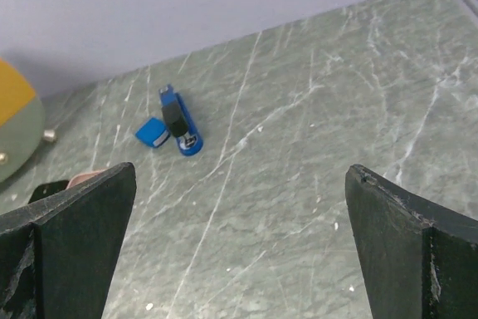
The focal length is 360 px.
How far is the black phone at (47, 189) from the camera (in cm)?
60.3
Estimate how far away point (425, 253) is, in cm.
8.0
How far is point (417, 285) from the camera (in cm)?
8.4
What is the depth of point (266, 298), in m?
0.368
